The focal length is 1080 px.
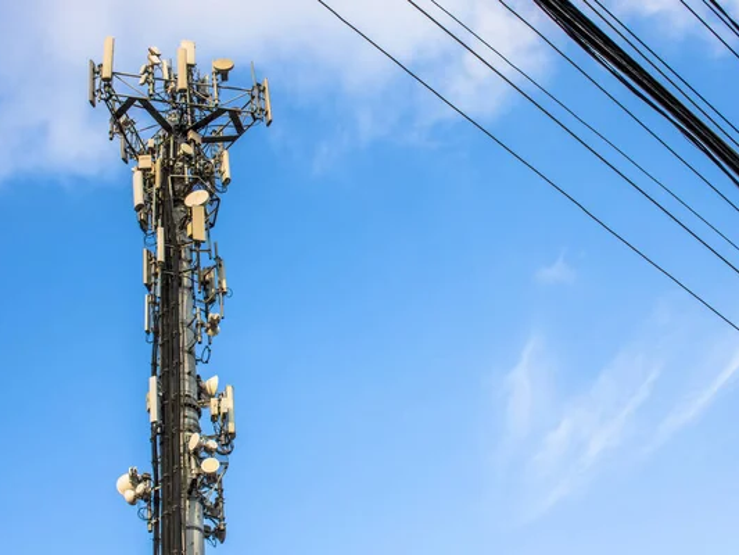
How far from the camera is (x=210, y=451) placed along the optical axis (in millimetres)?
13017

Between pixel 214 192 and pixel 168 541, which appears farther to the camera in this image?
pixel 214 192

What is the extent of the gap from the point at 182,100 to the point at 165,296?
3094mm

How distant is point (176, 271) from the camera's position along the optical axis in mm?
14431

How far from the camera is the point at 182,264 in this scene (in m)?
14.6

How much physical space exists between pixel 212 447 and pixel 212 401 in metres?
0.78

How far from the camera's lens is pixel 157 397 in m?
13.3

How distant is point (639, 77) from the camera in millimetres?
9412

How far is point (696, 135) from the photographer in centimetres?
979

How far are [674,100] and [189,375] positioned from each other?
6.98 metres

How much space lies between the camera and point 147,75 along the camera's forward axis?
1563cm

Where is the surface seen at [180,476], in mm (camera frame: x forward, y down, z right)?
(12724, 2347, -2224)

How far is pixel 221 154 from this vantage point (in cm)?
1562

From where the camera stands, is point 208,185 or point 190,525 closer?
point 190,525

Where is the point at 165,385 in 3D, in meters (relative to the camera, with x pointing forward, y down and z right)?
(13.50, 1.35, -2.55)

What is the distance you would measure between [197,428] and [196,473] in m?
0.79

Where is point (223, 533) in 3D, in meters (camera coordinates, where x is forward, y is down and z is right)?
(12.97, 3.08, -1.75)

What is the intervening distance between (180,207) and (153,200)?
0.39 meters

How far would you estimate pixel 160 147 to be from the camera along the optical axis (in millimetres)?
15613

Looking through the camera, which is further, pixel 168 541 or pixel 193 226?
pixel 193 226

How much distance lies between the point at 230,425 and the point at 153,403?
99 cm
